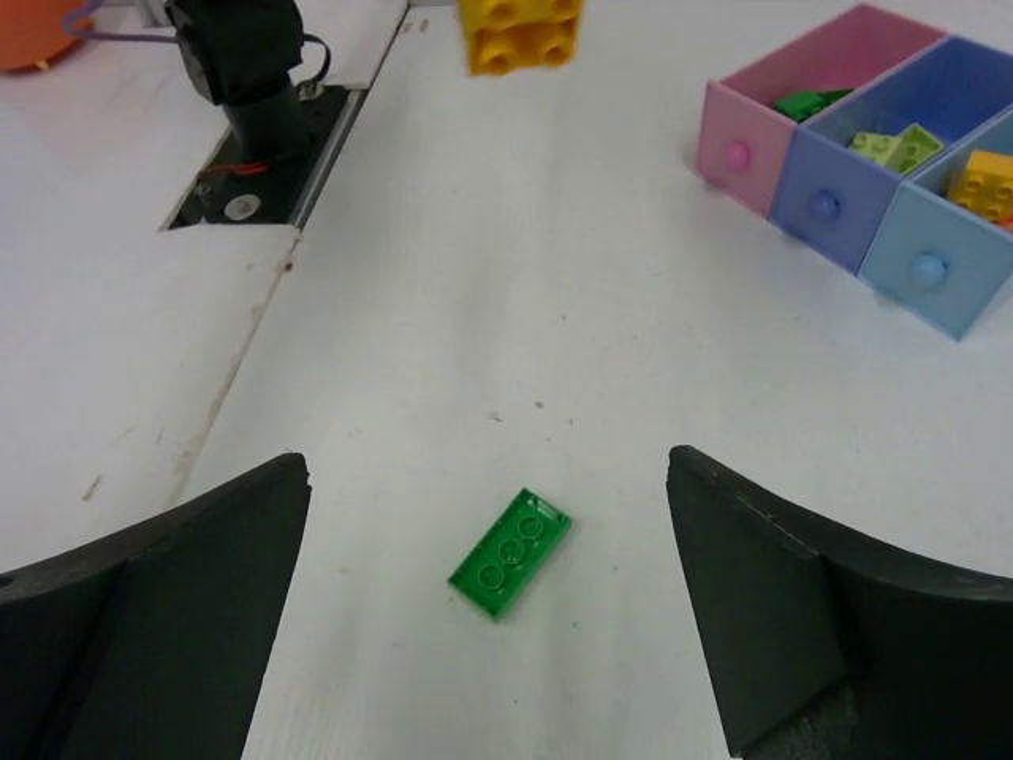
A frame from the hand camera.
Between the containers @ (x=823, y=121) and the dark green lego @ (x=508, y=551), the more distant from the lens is the containers.
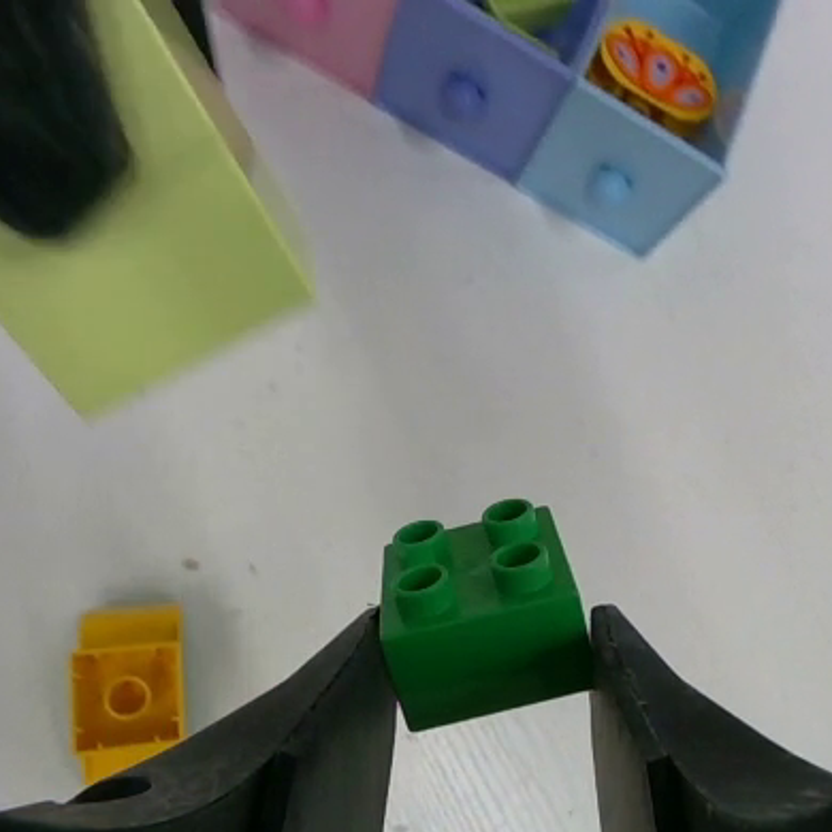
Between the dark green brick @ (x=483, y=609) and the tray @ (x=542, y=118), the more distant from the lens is the tray.
